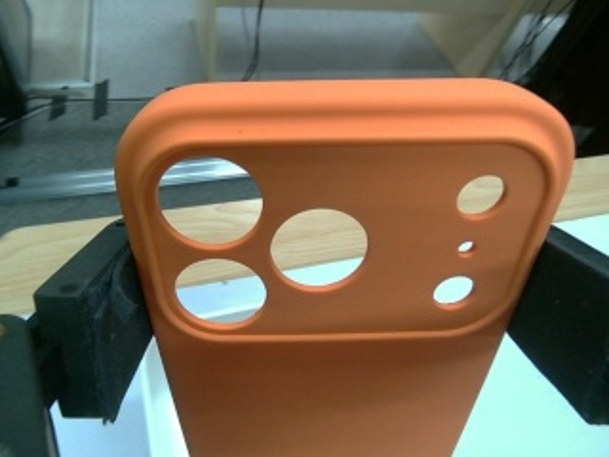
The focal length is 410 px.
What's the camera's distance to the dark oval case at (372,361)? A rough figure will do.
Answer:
No dark oval case in this image
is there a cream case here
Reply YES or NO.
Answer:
NO
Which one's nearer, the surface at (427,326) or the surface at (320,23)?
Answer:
The surface at (427,326)
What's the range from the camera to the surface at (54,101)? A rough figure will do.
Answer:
Around 1.42 m
